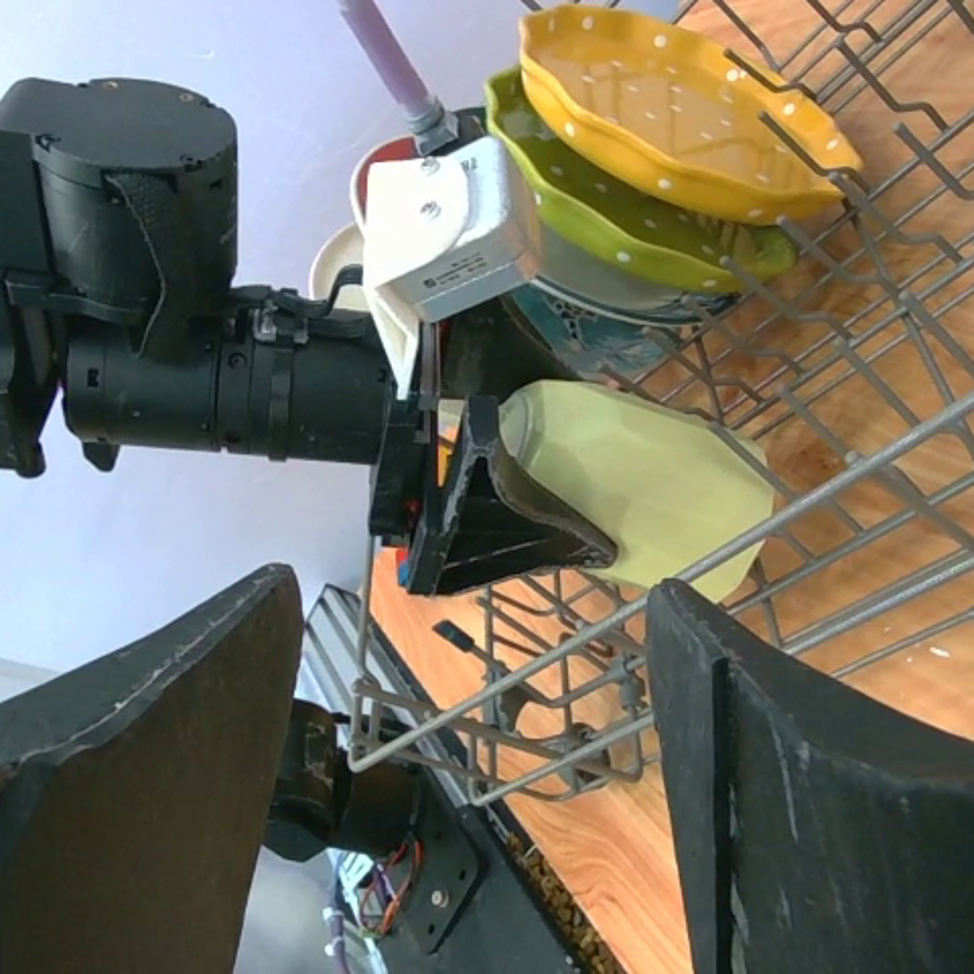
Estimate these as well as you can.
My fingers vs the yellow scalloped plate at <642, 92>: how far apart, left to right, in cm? 7.8 cm right.
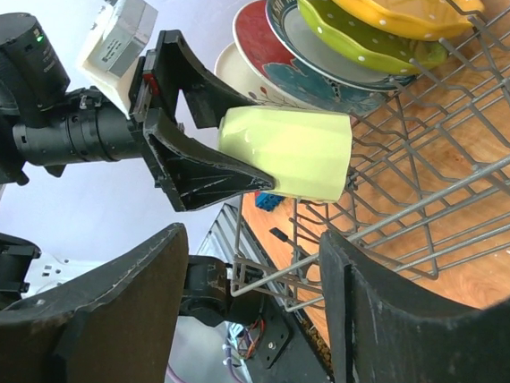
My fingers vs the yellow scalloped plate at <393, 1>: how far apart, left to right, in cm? 13.2 cm right.
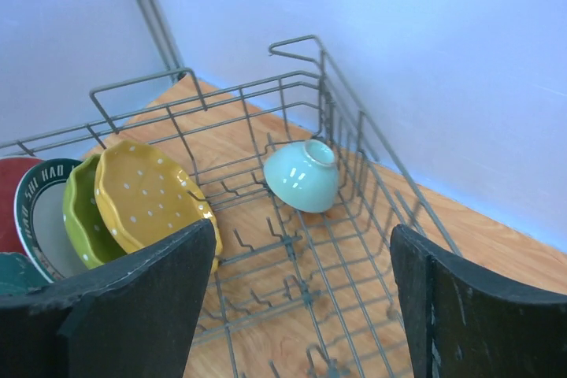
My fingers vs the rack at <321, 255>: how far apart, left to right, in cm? 1.6 cm right.
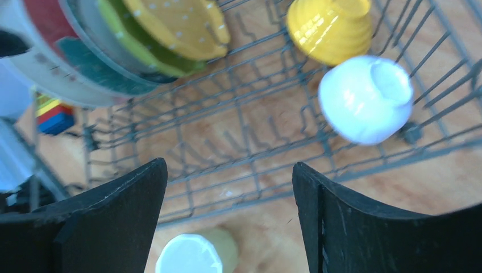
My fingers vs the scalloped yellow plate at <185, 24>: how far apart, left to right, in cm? 7.3 cm left.
